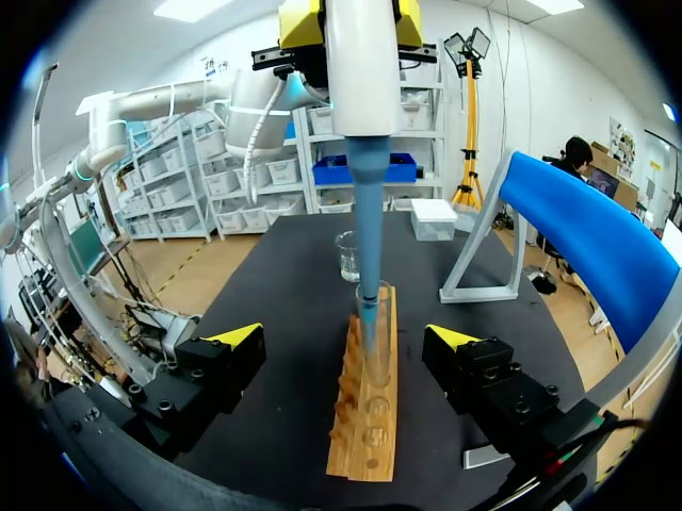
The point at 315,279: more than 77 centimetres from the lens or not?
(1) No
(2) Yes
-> (1) No
